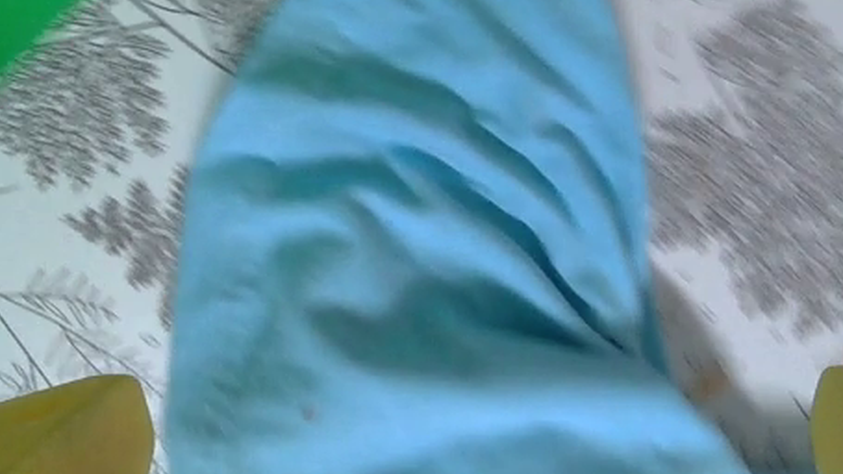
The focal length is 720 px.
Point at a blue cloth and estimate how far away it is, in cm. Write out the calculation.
Pixel: (425, 393)
Endpoints: (175, 335), (641, 164)
Span in pixels = √((641 - 175)² + (335 - 164)²) = 496 px
True span ≈ 14.6 cm
Depth = focal length · true span / span in pixels = 720 · 14.6 / 496 = 21.2 cm
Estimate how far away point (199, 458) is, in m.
0.202
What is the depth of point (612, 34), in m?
0.214
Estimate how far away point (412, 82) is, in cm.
20.0
